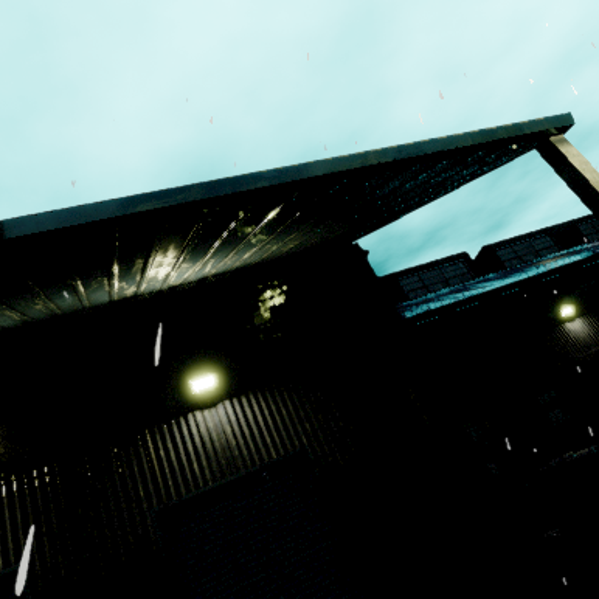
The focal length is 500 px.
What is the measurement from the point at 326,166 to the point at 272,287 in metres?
6.52

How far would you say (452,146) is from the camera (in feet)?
18.6

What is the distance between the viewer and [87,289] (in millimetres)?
7166

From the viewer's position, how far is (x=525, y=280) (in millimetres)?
12925

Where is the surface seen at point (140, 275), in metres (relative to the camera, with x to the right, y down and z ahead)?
(-2.40, -0.37, 7.36)

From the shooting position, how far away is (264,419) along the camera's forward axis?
9961 millimetres

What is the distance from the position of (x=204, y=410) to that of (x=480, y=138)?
692 centimetres

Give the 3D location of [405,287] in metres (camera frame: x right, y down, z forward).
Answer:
(4.97, -0.61, 23.68)

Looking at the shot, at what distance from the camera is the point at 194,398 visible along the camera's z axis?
9860 mm

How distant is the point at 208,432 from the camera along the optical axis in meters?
9.62

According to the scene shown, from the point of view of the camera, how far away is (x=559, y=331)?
66.4 ft

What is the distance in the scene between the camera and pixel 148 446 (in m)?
9.27

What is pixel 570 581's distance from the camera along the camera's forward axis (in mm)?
8897

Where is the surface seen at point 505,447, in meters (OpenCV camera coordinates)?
(6.77, 4.83, 17.38)
